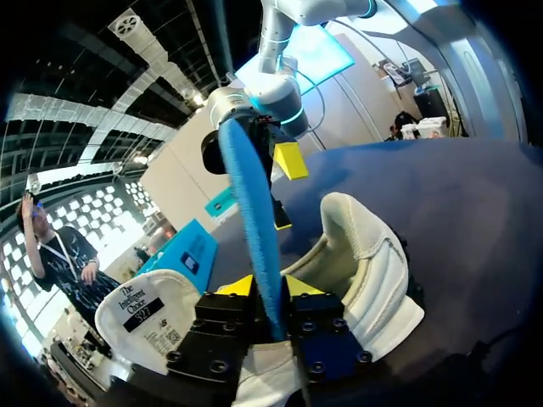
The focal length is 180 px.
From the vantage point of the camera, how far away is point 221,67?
4.76 metres

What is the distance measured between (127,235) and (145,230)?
3.60m

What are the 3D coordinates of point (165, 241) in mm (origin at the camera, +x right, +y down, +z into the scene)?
(-2360, 755, 3492)

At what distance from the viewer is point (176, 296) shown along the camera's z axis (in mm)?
106

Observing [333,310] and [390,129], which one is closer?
[333,310]

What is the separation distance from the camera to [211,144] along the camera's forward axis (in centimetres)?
23.6

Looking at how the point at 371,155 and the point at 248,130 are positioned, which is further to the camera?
the point at 371,155

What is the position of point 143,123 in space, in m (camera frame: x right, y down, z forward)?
(-4.618, -3.085, 4.822)

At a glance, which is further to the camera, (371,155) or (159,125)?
(159,125)

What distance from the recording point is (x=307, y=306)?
0.07 meters

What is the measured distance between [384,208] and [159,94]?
22.657ft

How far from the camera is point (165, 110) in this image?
5.28 metres

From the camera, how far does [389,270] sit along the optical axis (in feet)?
0.28

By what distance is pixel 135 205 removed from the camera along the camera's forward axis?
597.0 cm

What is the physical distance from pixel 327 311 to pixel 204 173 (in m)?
2.34

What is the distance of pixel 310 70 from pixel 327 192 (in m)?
1.52

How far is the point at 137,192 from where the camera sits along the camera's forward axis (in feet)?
19.62
